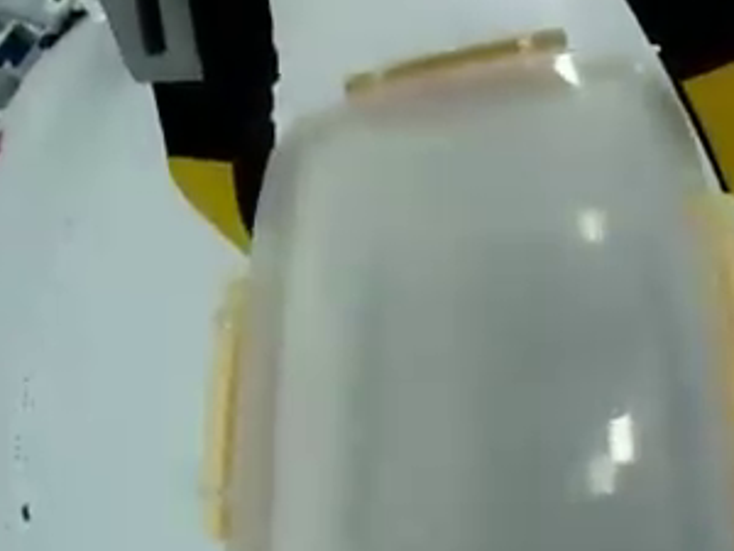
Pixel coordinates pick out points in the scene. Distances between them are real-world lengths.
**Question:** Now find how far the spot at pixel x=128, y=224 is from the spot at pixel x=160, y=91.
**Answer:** I get 20.6 centimeters.

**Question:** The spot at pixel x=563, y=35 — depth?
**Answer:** Somewhere near 21.5 centimeters.

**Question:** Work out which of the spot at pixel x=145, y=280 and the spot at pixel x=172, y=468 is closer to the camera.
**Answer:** The spot at pixel x=172, y=468 sits closer.

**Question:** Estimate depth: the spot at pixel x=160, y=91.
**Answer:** That's 12.2 centimeters.

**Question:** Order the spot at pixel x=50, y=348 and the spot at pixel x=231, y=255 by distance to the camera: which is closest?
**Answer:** The spot at pixel x=231, y=255 is closest.

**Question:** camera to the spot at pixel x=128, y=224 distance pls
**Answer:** About 30.3 centimeters from the camera.

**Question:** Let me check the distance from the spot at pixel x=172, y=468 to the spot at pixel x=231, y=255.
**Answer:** Roughly 9.8 centimeters.

